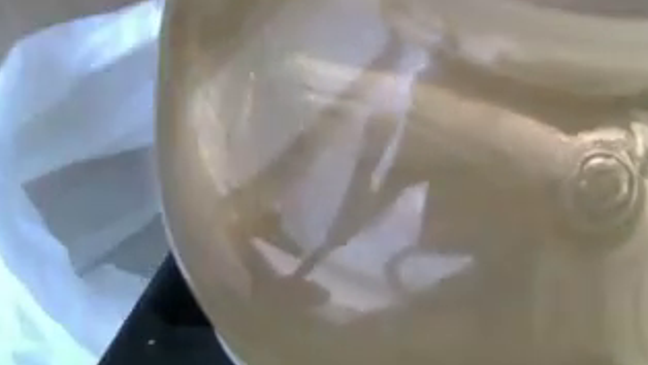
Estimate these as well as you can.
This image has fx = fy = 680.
1. How do the surface at 19,287 and the surface at 145,231 compare, which is closer to the camera?
surface at 19,287
2. Which is farther away in this picture, the surface at 100,128 or the surface at 77,283?
surface at 100,128
3. How much is the distance from the surface at 3,271 to the surface at 145,231? In cm, please. Just the number.
11.0
4. Between the surface at 124,256 and the surface at 3,271, which is at greater depth?
surface at 124,256
5. Could you work out the distance between the surface at 9,205 and the surface at 124,256? In cm, please. Just the number.
8.3
6. camera to the surface at 9,205 distance pls
In cm, please. Just the number.
34.8
7. how far is it the surface at 100,128 to the surface at 77,283
In cm, please. Just the number.
12.6
